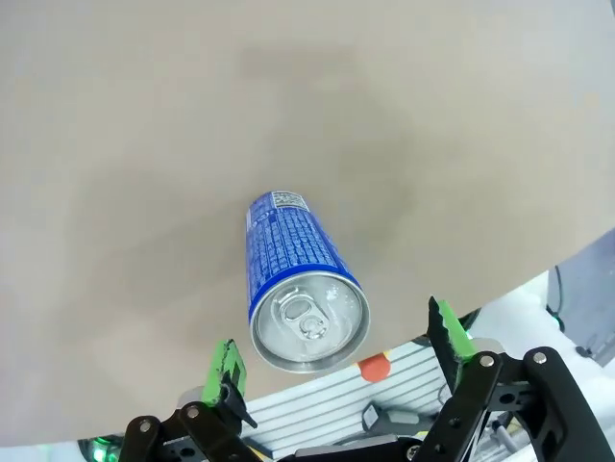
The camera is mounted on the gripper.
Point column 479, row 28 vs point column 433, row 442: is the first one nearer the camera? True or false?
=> False
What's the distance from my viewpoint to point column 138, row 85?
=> Approx. 20.4 cm
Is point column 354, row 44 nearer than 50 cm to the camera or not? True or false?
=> True
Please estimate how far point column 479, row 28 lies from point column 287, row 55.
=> Approx. 16.2 cm
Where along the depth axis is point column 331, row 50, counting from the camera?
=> Approx. 21.8 cm
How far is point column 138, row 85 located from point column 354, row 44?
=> Approx. 15.2 cm
